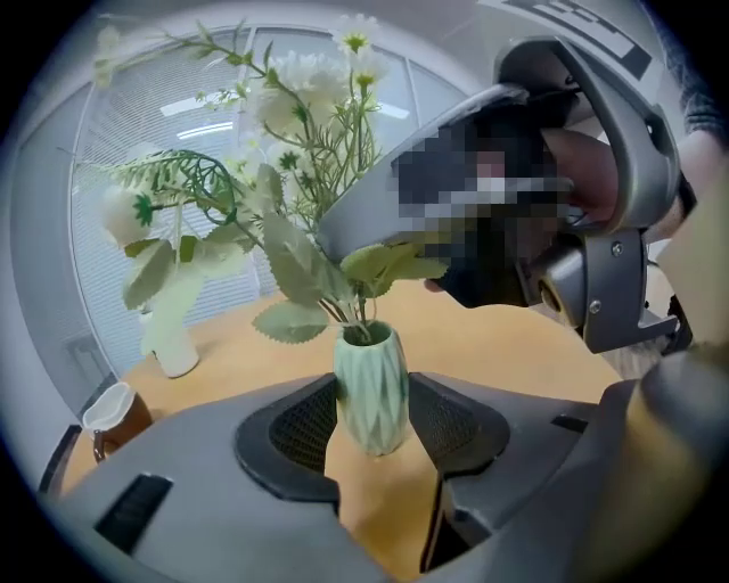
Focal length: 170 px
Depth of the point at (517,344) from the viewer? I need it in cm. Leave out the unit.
23.3
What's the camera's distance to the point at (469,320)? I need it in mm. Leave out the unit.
332
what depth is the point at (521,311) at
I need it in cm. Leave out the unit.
32.6
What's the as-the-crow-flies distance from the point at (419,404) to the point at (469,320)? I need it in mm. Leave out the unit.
298
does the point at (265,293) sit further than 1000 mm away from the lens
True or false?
false
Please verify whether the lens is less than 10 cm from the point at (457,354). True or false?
false
